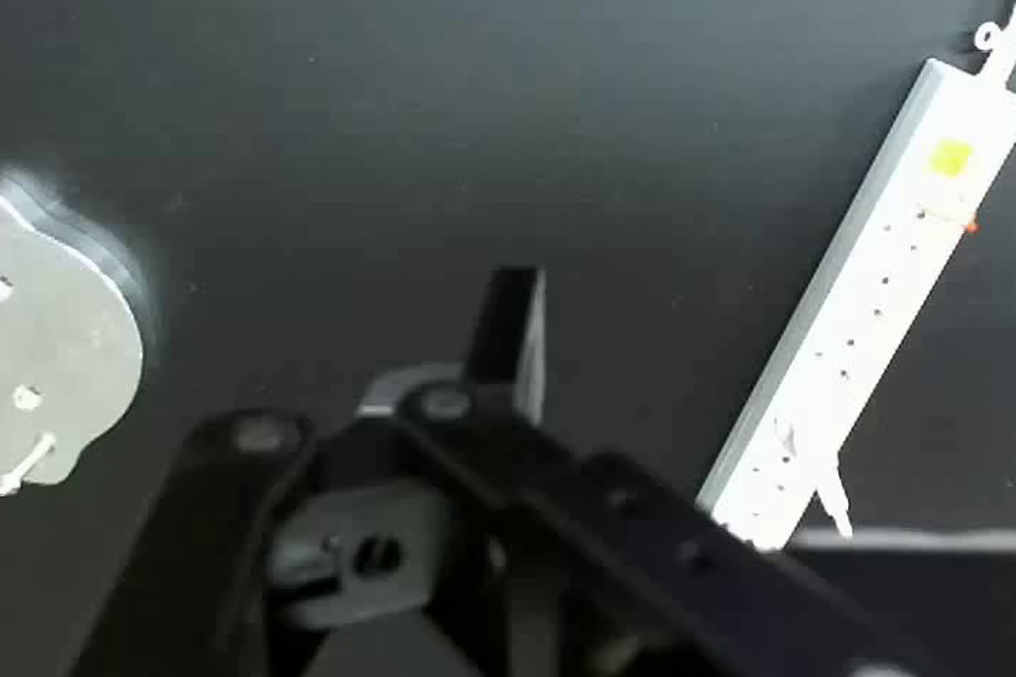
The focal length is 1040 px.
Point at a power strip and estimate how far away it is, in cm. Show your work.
Location: (958, 124)
Endpoints: (812, 279), (908, 328)
Apparent span = sqrt((908 - 812)**2 + (328 - 279)**2) = 108 px
True span ~ 5.9 cm
Distance = focal length * true span / apparent span = 1040 * 5.9 / 108 = 56.8 cm
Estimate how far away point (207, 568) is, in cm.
8.9
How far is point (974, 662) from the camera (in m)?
0.083
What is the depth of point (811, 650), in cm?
7.2
